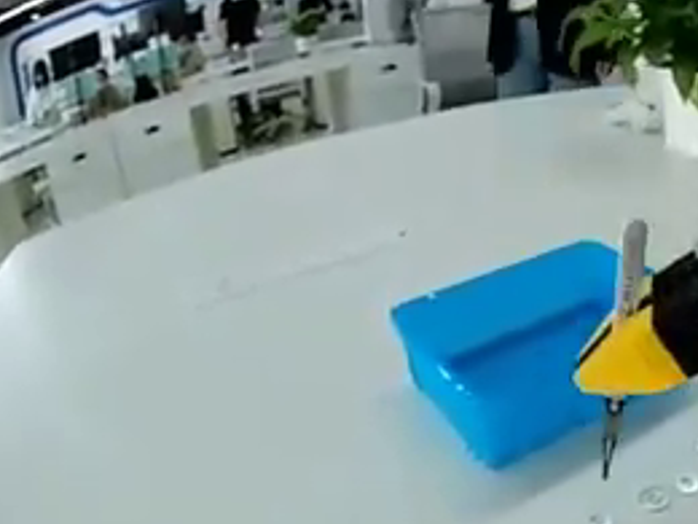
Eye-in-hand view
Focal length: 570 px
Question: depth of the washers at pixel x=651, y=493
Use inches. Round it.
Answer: About 10 inches.

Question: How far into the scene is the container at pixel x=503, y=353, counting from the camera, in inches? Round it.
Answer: About 15 inches.

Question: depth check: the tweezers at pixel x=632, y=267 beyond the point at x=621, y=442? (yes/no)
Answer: No.

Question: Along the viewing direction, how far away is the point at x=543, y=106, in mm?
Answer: About 1065 millimeters.

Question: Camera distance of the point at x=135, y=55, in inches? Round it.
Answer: About 190 inches.

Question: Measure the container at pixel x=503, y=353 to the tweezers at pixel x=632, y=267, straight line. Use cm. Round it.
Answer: About 19 centimeters.

